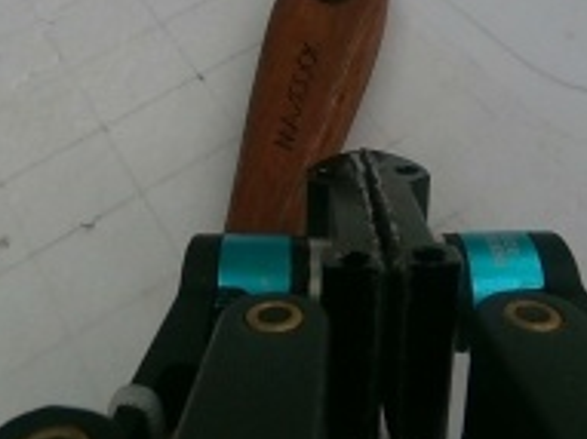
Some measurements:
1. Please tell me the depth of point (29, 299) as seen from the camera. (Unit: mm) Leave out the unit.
122
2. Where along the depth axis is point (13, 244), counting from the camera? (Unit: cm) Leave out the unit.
12.8
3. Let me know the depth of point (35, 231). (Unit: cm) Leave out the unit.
12.9
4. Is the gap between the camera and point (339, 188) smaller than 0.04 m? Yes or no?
No.
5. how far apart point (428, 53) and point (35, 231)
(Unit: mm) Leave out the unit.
88
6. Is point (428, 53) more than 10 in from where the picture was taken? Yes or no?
No.
